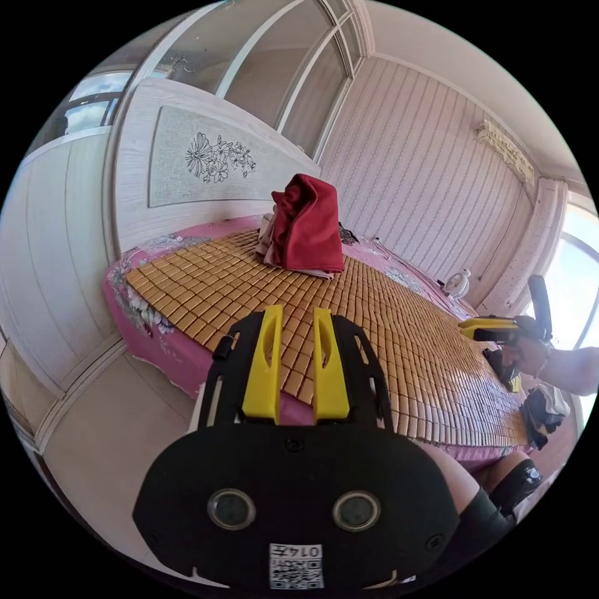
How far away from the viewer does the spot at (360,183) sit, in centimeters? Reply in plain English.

The spot at (360,183) has a depth from the camera of 158.4 centimeters.

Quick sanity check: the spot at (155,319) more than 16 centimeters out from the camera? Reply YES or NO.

YES

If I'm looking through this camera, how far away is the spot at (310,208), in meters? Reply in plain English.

Measured from the camera, the spot at (310,208) is 0.503 meters away.

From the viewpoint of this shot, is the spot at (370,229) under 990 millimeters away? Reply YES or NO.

NO

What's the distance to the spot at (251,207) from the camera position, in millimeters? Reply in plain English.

The camera sees the spot at (251,207) at a depth of 881 millimeters.

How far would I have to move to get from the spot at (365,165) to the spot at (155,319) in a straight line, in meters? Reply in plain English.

A string stretched from the spot at (365,165) to the spot at (155,319) would measure 2.170 meters.

